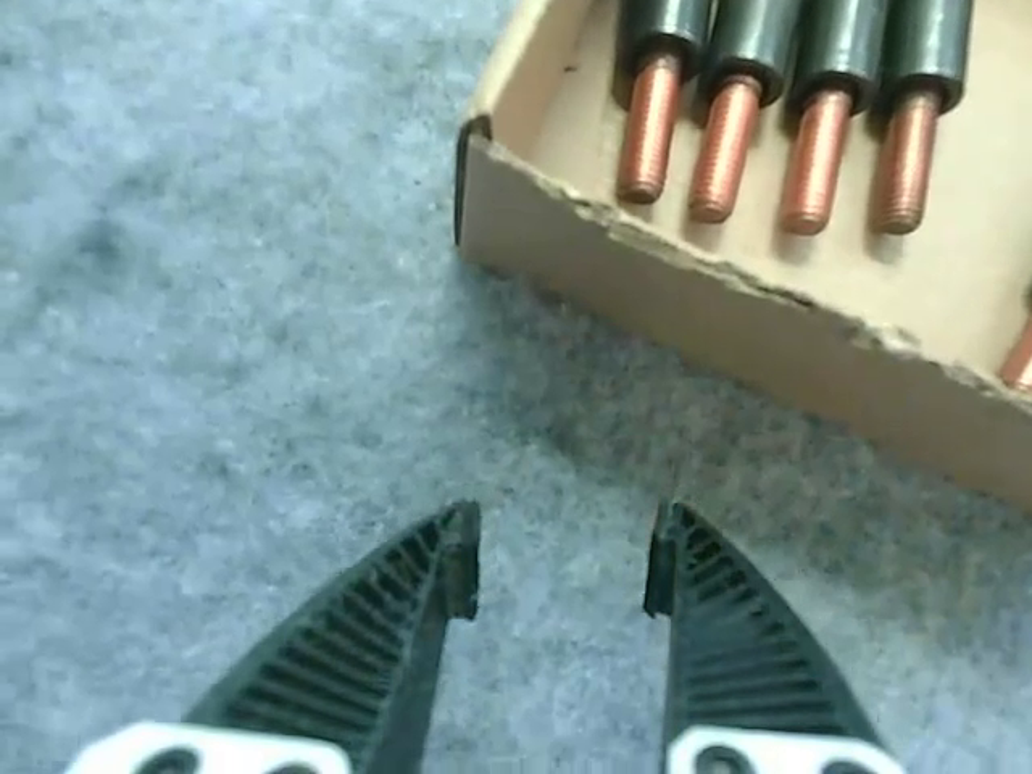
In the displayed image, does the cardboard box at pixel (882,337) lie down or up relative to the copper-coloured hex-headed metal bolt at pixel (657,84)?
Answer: down
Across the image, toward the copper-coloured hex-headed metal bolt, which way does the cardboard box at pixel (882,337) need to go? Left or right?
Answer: left
